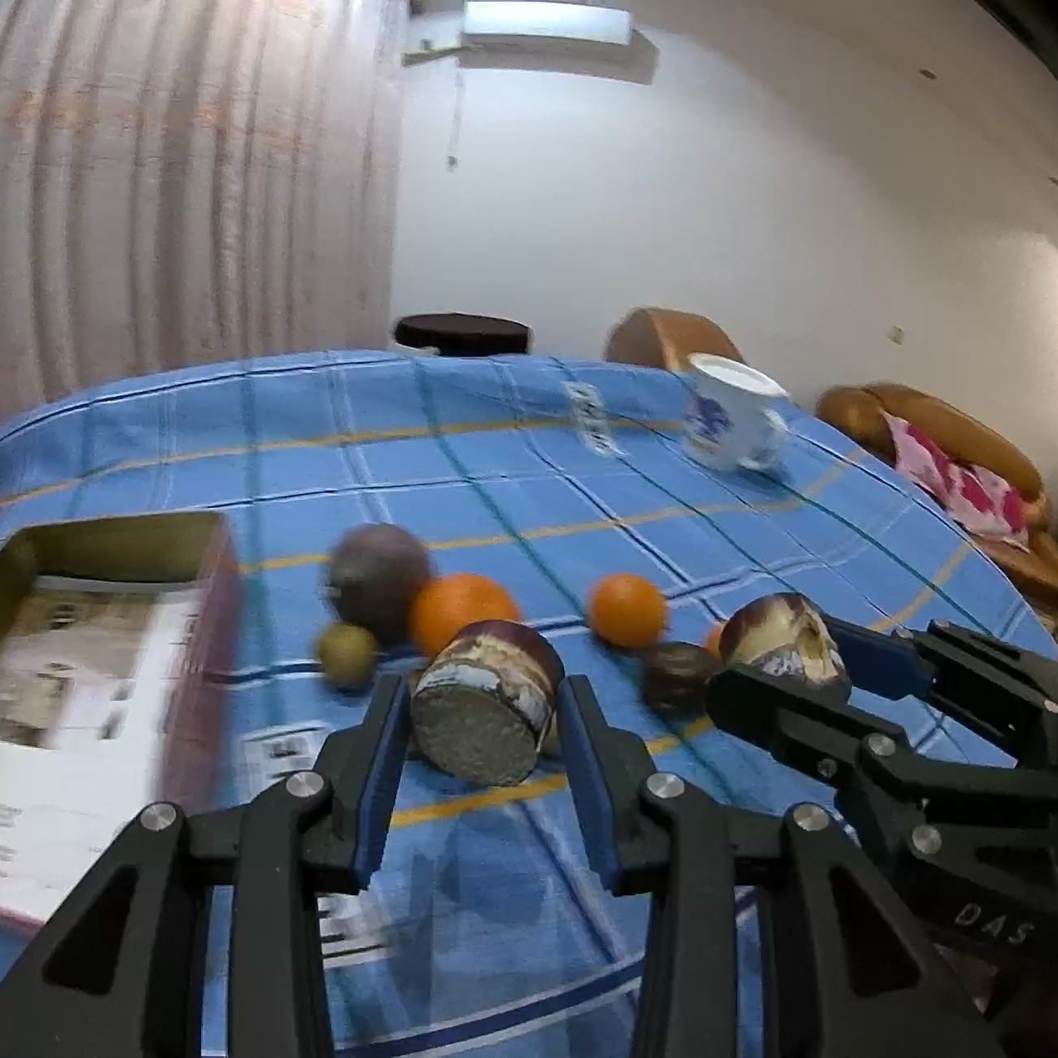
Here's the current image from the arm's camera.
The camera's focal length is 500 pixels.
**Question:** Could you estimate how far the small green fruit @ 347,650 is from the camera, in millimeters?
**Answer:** 192 mm

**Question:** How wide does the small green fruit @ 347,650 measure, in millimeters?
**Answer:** 25 mm

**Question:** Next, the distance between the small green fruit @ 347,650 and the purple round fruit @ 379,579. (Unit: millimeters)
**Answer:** 32 mm

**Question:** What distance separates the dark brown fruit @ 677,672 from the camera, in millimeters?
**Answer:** 193 mm

